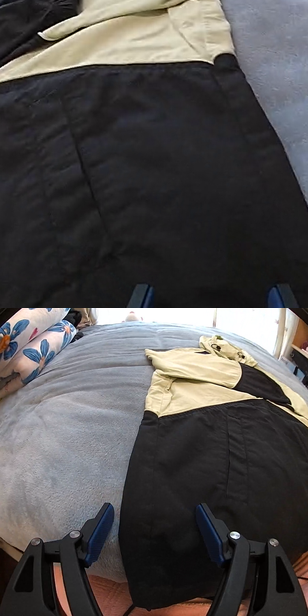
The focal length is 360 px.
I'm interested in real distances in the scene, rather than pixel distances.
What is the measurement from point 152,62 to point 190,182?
0.105 m

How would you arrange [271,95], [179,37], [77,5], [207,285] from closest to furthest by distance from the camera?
1. [207,285]
2. [271,95]
3. [179,37]
4. [77,5]

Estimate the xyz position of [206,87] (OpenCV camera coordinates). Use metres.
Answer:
(0.029, -0.037, 0.194)

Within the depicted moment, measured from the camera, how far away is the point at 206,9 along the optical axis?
261 mm

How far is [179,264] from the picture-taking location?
132mm

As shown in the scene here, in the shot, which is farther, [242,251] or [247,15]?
[247,15]

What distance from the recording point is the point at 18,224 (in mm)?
172

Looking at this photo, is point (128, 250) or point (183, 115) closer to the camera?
point (128, 250)

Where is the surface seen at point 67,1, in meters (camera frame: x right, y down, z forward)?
(-0.096, -0.162, 0.344)

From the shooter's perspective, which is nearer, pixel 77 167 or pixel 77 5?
pixel 77 167

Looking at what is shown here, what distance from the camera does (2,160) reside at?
0.698 ft

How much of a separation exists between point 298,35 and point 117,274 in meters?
0.190

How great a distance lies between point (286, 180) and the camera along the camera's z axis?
140mm

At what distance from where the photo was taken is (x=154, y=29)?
10.37 inches

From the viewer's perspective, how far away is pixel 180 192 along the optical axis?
6.02 inches

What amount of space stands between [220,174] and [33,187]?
0.101 meters

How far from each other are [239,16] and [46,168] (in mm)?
176

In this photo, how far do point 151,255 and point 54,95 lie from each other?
144 mm

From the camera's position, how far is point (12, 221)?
0.174 metres

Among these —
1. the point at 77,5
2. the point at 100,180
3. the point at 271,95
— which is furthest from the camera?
the point at 77,5

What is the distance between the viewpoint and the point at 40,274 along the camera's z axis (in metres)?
0.148

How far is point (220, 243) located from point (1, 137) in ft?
0.556

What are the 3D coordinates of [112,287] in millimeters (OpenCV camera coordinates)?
(-18, 53, 135)
